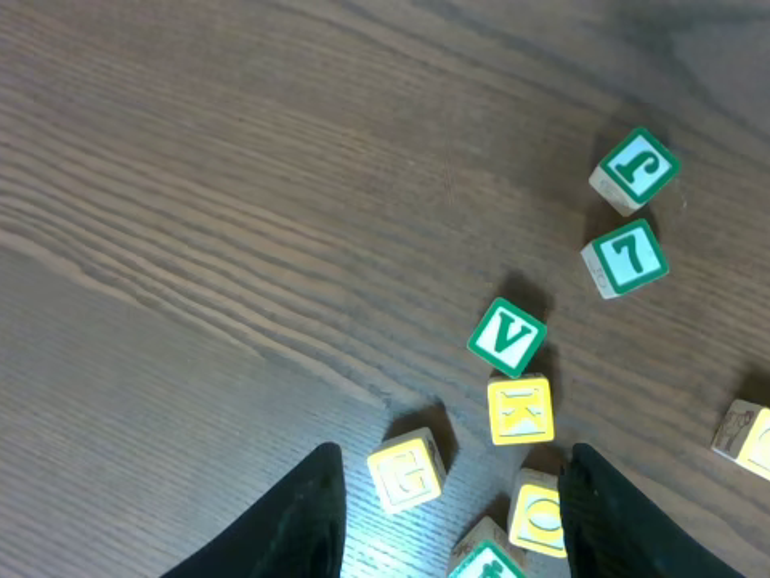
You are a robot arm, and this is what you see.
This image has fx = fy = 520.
- remaining stroke from fingertips to the yellow block at [517, 395]: 0.14 metres
- the yellow-edged block at [406, 468] distance from lens: 0.26 metres
- the yellow block at [517, 395] left-right relation to gripper: Right
- the yellow-edged block at [406, 468] side relative to gripper (left/right): Left
